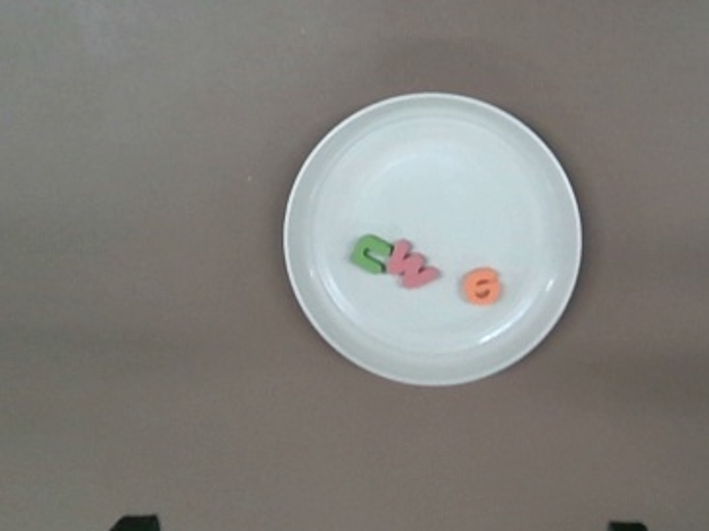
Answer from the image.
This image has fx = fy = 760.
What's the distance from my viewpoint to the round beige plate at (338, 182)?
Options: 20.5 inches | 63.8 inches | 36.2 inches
20.5 inches
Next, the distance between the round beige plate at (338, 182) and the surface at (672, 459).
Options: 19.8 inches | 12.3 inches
12.3 inches
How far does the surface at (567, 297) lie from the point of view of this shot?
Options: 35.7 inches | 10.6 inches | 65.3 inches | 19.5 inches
19.5 inches
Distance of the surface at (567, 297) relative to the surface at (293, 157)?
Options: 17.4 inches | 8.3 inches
8.3 inches
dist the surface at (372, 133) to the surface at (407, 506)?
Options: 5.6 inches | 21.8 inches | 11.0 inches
11.0 inches
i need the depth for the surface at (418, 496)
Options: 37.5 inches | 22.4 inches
22.4 inches
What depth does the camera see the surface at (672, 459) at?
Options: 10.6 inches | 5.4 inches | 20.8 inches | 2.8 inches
20.8 inches
